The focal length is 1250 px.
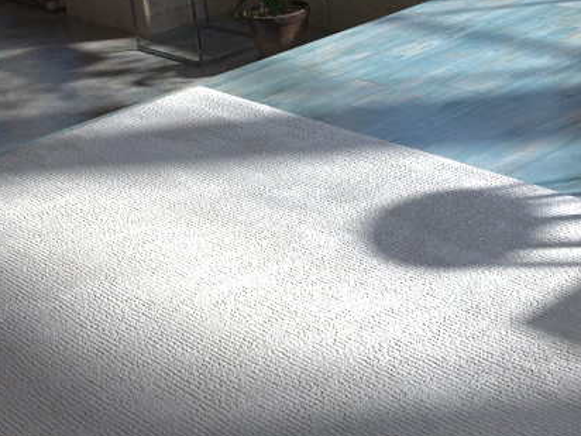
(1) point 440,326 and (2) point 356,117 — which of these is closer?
(1) point 440,326

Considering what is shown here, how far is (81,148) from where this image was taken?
3.78m

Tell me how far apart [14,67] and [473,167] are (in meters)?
3.83

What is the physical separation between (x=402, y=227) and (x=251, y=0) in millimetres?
4101

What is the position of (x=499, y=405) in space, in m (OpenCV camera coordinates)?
(0.37, 0.33, 2.21)

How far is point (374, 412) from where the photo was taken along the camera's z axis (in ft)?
7.39

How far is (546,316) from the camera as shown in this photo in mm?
2481

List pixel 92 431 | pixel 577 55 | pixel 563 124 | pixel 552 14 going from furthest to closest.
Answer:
pixel 552 14
pixel 577 55
pixel 563 124
pixel 92 431

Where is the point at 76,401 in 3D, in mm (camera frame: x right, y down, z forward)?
(-408, 350, 2448)

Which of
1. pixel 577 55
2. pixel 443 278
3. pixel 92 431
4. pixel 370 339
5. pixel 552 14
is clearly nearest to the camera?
pixel 92 431

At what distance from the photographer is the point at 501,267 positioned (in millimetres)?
2699

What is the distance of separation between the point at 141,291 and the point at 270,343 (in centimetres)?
43

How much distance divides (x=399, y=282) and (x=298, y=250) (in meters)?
0.32

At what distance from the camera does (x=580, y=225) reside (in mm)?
2830

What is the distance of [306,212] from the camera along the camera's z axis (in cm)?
311

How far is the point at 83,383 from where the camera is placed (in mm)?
2508

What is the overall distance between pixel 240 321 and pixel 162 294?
248mm

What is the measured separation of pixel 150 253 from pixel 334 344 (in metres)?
0.69

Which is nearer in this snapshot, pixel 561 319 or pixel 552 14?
pixel 561 319

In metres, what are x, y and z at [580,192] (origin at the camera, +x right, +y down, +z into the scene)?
(0.70, -0.06, 3.00)

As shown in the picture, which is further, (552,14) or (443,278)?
(552,14)

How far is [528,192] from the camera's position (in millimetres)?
3032

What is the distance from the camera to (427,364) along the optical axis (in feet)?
7.80
